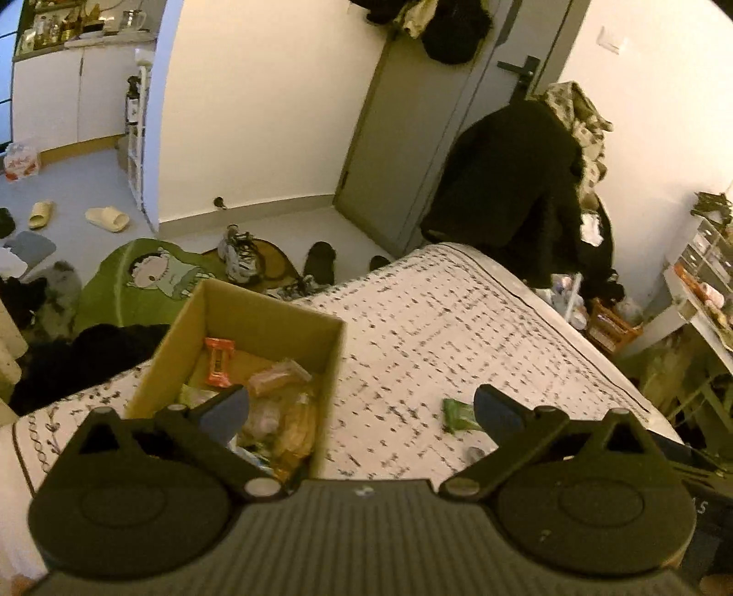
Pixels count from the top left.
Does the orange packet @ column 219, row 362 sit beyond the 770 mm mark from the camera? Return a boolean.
False
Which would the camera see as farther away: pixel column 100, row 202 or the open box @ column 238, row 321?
Pixel column 100, row 202.
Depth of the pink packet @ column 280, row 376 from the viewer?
338 mm.
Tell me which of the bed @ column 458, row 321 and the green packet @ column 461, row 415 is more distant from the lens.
The bed.
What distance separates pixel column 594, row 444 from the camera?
65 mm.
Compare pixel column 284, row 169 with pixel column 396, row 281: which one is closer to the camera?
Pixel column 396, row 281.
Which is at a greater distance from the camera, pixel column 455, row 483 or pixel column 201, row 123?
Pixel column 201, row 123.
